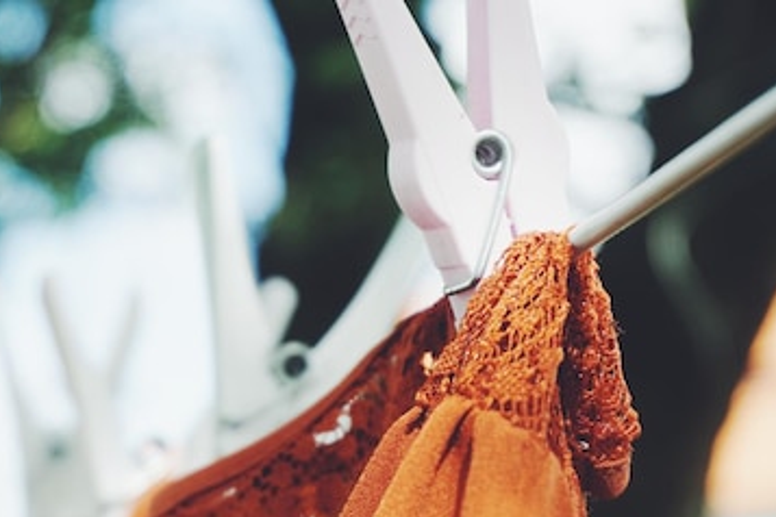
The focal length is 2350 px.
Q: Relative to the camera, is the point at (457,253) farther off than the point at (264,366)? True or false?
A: false
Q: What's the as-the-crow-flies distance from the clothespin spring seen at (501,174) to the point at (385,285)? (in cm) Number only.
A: 4.2
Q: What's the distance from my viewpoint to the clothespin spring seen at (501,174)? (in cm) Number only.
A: 38.1
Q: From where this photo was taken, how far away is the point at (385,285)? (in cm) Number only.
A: 41.7
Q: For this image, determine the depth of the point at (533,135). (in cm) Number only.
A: 38.4
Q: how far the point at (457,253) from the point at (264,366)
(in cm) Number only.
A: 7.2
